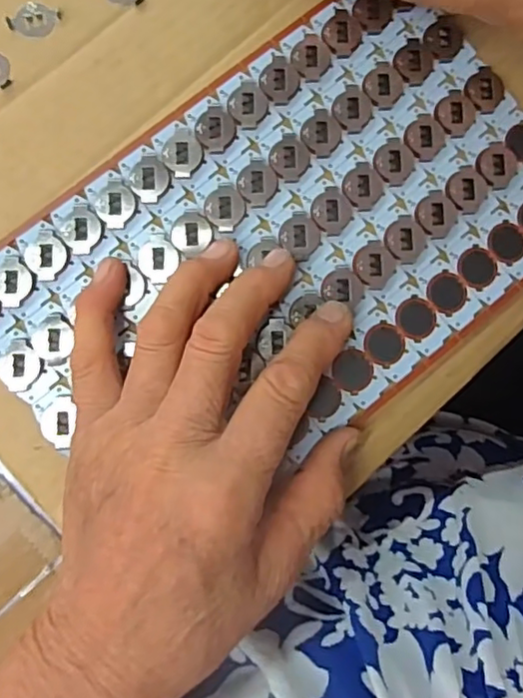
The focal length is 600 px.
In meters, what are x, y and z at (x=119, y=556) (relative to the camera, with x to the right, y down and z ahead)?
(-0.049, 0.070, 0.224)

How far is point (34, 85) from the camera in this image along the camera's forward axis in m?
0.253

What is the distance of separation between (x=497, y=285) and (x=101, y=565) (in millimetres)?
195

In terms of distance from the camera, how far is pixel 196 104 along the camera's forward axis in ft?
0.827

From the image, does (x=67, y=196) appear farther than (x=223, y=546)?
Yes

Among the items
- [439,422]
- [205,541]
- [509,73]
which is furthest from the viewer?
[439,422]

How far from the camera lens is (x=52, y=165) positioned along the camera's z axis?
0.840ft

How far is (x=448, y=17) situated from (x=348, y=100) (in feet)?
0.204

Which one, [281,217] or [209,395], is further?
[281,217]

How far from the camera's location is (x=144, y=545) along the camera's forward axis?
0.714ft

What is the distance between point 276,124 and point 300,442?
0.140 meters

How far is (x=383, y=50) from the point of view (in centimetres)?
25.5

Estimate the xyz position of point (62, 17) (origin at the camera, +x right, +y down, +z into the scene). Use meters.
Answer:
(-0.089, -0.148, 0.250)

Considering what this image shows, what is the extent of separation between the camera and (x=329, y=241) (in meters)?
0.261

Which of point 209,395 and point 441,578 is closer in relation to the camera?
point 209,395

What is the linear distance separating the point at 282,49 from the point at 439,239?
0.361ft

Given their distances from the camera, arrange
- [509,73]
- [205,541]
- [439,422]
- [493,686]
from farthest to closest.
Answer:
[439,422] > [509,73] > [493,686] > [205,541]

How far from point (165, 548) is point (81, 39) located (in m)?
0.212

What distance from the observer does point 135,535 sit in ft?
0.720

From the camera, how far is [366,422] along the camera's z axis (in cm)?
26.8

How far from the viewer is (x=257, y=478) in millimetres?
215

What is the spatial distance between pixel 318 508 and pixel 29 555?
0.123m

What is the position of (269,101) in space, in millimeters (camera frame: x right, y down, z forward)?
(4, -109, 252)
